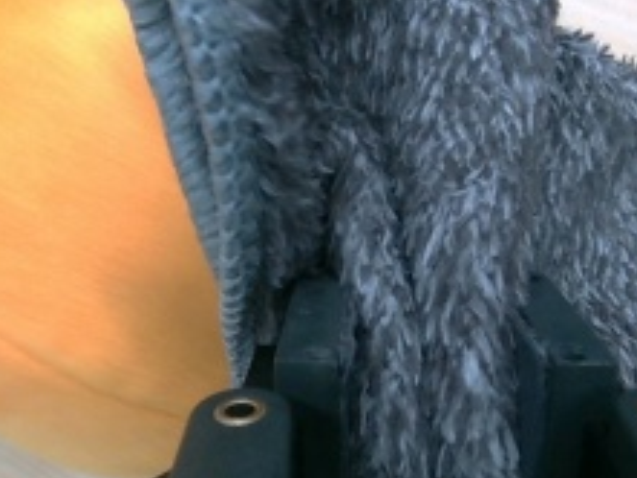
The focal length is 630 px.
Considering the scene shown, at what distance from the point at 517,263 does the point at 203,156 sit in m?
0.05

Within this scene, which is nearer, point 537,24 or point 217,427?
point 217,427

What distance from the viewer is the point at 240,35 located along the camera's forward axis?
80 mm

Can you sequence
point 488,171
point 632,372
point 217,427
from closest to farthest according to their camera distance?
point 217,427 → point 488,171 → point 632,372

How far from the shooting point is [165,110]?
0.09 meters

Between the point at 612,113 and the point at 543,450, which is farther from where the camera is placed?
the point at 612,113

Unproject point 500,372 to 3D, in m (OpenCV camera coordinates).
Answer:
(0.024, 0.018, 0.081)

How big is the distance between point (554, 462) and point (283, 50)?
0.209 feet

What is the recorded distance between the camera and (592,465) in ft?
0.24

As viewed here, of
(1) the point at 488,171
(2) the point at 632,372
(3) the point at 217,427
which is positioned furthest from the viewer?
(2) the point at 632,372

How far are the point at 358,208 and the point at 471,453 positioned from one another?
3.7cm

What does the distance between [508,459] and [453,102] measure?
50mm

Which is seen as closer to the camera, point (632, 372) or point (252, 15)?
point (252, 15)

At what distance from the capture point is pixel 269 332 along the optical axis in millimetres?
96

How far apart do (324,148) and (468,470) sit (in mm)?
49

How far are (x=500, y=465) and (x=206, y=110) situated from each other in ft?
0.19

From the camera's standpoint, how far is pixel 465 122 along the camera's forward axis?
8.9 centimetres

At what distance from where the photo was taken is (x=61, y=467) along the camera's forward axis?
0.587 ft

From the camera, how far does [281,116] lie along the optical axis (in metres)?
0.09

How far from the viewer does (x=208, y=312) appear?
3.96 inches

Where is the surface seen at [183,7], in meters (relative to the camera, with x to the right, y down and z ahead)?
(-0.016, -0.028, 0.077)

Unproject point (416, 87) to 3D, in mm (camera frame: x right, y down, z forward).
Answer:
(14, -22, 91)

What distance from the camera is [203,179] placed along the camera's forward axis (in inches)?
3.39
